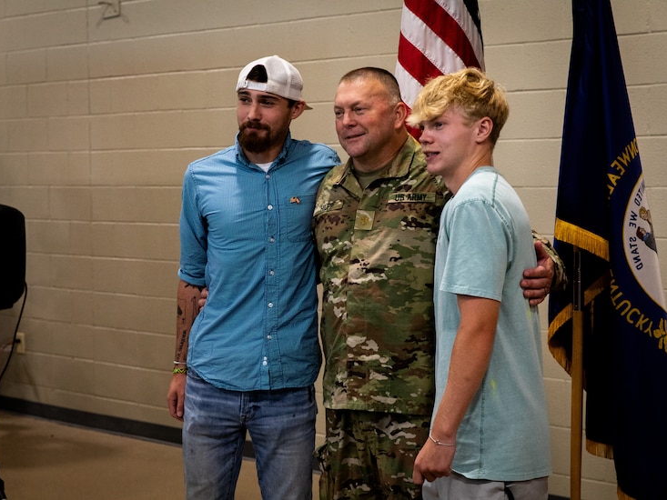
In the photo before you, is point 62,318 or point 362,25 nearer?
point 362,25

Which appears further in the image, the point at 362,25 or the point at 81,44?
the point at 81,44

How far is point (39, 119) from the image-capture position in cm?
450

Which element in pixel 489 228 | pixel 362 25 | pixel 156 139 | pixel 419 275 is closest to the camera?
pixel 489 228

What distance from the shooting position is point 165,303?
412cm

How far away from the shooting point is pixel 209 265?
2144 mm

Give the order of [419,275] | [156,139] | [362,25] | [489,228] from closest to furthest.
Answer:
[489,228] → [419,275] → [362,25] → [156,139]

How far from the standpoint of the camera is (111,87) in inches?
166

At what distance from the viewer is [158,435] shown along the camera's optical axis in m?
4.19

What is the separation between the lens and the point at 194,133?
3947mm

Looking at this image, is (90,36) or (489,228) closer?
(489,228)

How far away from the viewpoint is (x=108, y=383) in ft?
14.4

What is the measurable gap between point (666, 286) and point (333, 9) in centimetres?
187

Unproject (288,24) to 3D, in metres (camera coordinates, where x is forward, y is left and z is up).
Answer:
(3.63, 0.21, 1.07)

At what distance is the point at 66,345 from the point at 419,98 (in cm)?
346

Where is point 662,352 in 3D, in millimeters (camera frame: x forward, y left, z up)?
(2115, -908, -282)

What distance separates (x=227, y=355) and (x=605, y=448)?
3.75 feet

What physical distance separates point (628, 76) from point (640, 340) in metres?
1.25

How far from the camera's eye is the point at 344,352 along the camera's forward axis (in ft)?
6.30

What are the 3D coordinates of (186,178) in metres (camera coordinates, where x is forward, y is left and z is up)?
(2.17, 0.41, 0.20)

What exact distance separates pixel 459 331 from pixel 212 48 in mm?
2739

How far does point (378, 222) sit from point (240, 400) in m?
0.61

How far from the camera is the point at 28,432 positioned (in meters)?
4.37
